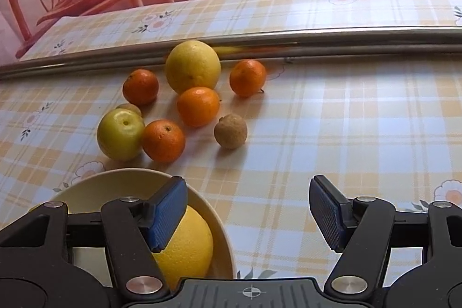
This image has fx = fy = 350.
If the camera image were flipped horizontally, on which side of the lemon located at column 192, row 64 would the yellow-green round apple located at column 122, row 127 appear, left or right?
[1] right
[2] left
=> 1
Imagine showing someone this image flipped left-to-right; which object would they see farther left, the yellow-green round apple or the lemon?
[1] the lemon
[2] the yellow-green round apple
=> 1
